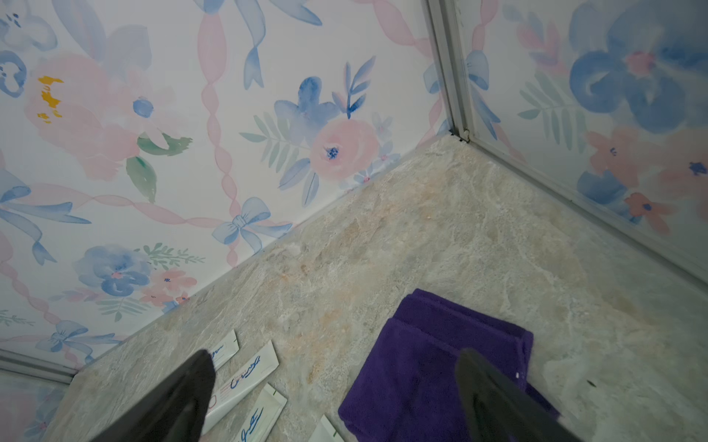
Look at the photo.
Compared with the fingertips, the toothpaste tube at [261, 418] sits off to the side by 11.2 cm to the left.
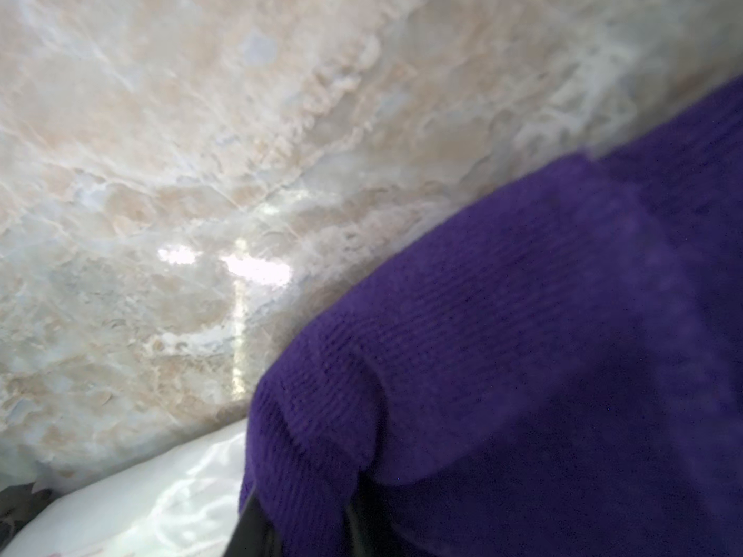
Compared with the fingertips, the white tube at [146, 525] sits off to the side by 5.7 cm to the left.
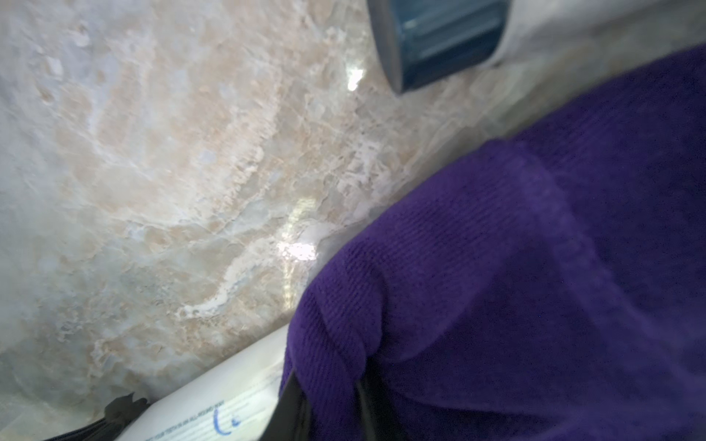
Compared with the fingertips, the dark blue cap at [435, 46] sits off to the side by 1.7 cm to the right.
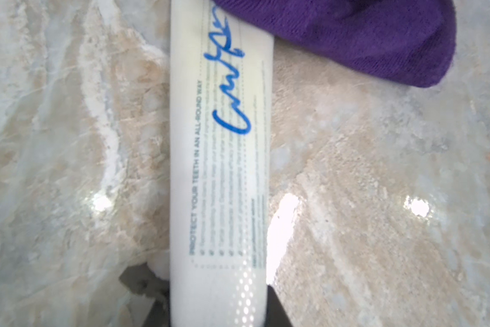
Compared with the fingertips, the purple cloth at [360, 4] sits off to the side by 6.6 cm to the right.
